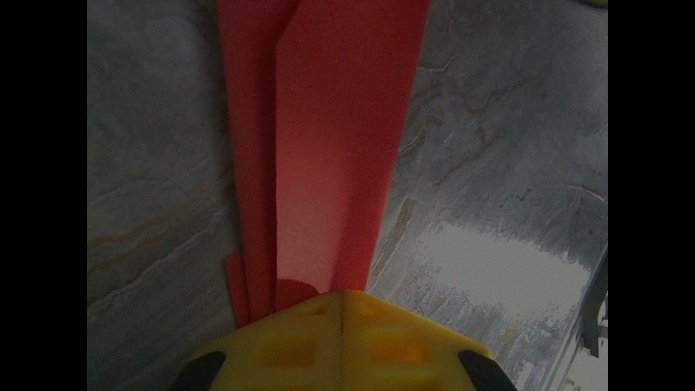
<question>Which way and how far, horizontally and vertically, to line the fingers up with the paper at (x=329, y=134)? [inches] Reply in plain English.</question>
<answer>To aim the arm at the paper at (x=329, y=134), jog it 0.1 inches left and 1.8 inches up.</answer>
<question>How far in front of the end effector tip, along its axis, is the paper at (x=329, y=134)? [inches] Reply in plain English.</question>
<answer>For the fingertips to be even with the paper at (x=329, y=134), the arm must advance 0.2 inches.</answer>
